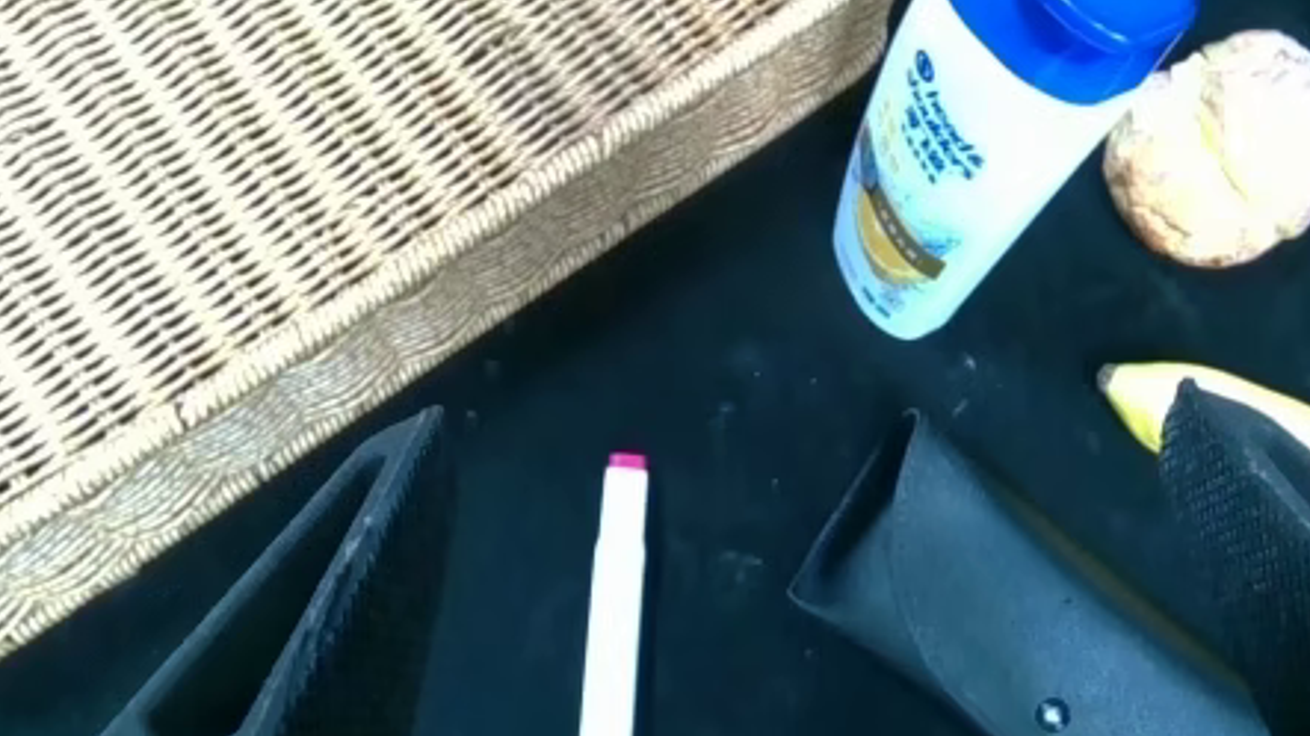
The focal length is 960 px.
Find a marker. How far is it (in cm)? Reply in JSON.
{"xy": [610, 684], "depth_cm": 29.3}
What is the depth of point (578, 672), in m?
0.301
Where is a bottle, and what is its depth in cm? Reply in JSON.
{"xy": [1051, 13], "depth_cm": 17.9}
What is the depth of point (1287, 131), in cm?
30.2
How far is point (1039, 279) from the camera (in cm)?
34.1
